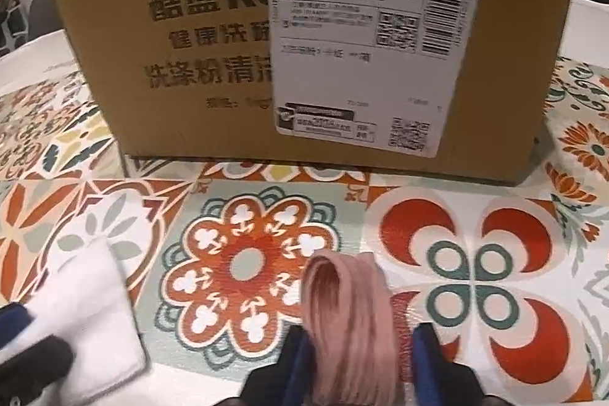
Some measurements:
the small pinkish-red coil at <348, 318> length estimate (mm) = 46
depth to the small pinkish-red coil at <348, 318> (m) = 0.104
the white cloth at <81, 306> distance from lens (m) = 0.136
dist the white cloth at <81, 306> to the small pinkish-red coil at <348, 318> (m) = 0.127
